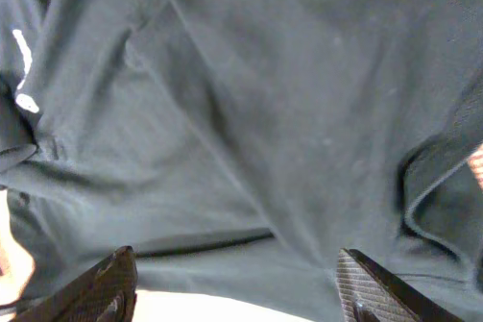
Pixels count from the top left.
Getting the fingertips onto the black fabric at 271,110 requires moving 18 millimetres to the right, 7 millimetres up and 129 millimetres forward.
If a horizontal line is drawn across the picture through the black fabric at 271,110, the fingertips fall below it.
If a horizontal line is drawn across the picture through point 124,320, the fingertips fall above it.
